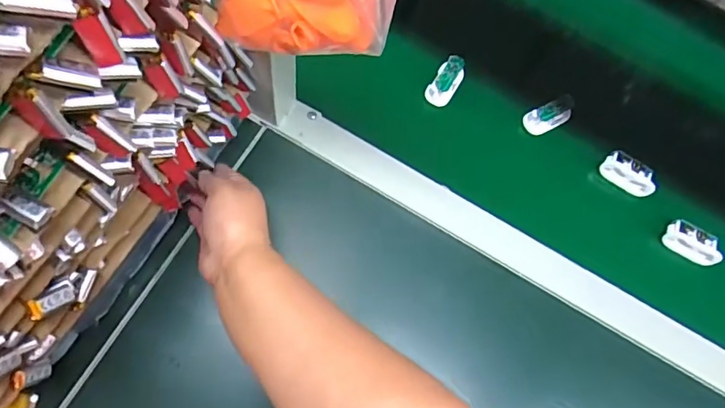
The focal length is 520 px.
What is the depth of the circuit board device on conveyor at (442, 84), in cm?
56.7
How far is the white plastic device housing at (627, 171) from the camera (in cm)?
56.0
